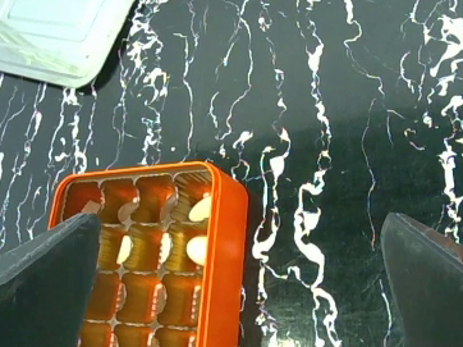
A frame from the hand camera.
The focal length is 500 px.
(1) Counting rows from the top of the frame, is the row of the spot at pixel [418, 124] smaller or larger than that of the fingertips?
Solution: The row number is smaller for the spot at pixel [418, 124].
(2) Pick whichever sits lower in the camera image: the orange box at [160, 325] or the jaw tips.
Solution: The orange box at [160, 325] is lower in the camera image.
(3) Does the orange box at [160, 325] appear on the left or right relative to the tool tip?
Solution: Confirmed: left.
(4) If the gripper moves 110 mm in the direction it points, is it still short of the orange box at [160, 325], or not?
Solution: no
